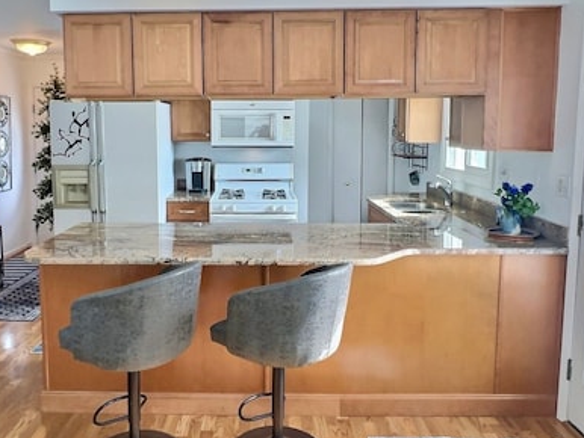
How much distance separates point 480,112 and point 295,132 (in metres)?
2.40

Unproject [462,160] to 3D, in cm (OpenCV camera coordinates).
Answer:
(129, -46, 401)

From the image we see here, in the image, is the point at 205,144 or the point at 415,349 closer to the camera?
the point at 415,349

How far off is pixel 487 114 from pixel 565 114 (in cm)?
36

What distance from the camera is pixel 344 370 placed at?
2.78 m

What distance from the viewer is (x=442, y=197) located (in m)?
4.25

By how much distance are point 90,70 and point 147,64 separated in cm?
32

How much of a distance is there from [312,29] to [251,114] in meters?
1.81

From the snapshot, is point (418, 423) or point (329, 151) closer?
point (418, 423)

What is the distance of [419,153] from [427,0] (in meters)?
2.38

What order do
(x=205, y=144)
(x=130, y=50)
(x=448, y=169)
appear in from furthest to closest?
(x=205, y=144) → (x=448, y=169) → (x=130, y=50)

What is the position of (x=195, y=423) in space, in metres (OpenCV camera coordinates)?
(-0.50, 1.03, 2.67)

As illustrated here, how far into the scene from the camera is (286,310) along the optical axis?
203 centimetres

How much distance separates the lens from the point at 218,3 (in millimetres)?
2633

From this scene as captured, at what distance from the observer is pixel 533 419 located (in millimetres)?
2859

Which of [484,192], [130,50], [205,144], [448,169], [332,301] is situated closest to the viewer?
[332,301]

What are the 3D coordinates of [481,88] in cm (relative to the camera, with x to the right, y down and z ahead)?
(102, -72, 282)

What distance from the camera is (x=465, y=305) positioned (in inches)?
109

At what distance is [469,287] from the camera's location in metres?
2.75

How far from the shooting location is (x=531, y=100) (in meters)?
2.83

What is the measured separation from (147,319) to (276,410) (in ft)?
2.59

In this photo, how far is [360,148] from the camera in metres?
5.82

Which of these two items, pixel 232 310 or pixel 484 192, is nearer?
pixel 232 310
